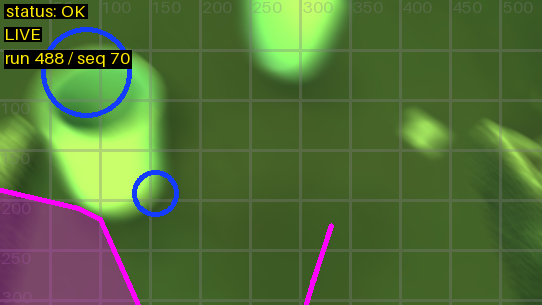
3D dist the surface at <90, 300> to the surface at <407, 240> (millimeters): 228
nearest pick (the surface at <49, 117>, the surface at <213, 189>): surface at <49, 117>
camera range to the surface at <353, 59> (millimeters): 522
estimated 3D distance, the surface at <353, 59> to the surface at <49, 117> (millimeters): 280
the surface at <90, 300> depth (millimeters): 375
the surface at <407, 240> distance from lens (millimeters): 425
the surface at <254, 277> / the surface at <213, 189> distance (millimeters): 77
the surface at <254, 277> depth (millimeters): 397
